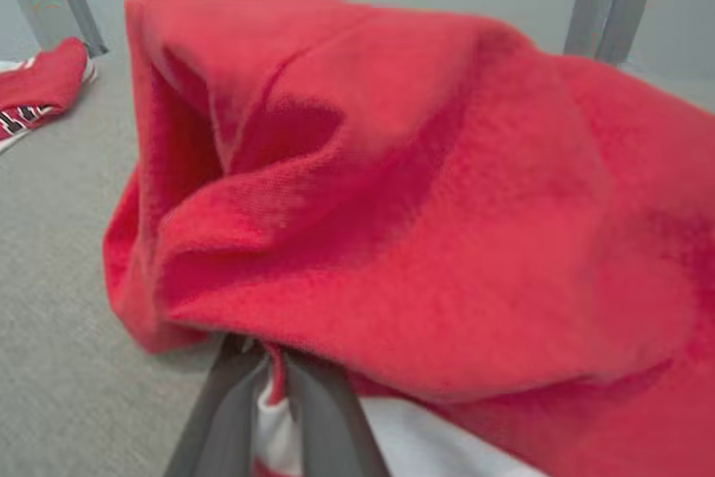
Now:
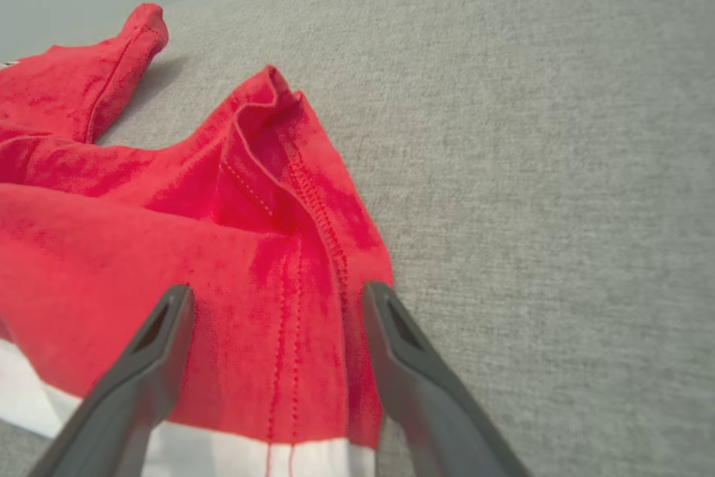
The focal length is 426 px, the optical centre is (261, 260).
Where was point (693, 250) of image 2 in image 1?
out of view
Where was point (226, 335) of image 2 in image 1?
out of view
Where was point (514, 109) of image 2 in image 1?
out of view
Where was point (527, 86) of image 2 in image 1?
out of view
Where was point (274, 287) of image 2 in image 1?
out of view
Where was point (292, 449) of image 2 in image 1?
out of view
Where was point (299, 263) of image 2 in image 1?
out of view
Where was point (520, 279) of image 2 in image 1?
out of view
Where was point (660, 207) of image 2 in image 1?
out of view
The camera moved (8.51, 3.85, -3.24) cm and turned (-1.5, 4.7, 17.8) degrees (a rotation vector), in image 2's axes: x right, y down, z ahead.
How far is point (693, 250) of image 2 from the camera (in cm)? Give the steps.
Match in image 1: out of view, so can't triangulate
Depth ≈ 9.3 cm
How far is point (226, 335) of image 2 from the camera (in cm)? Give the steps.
Match in image 1: out of view, so can't triangulate
Depth ≈ 11.3 cm
